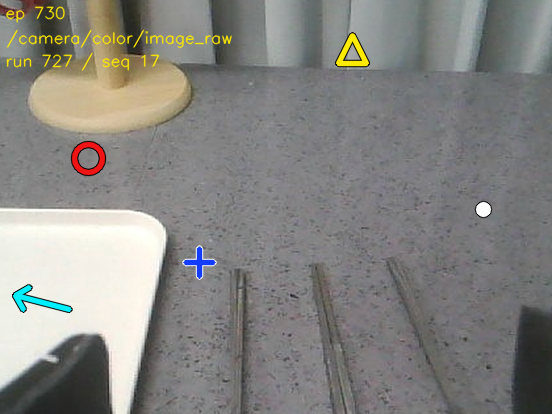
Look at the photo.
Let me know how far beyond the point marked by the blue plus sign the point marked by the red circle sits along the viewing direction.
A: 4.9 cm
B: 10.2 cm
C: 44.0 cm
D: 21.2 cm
B
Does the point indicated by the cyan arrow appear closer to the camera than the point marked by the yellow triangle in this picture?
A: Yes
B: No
A
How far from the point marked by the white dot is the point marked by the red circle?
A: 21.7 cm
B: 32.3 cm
B
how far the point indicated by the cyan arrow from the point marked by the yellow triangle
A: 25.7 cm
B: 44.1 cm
B
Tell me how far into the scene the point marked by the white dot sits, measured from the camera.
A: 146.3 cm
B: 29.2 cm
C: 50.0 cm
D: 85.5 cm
C
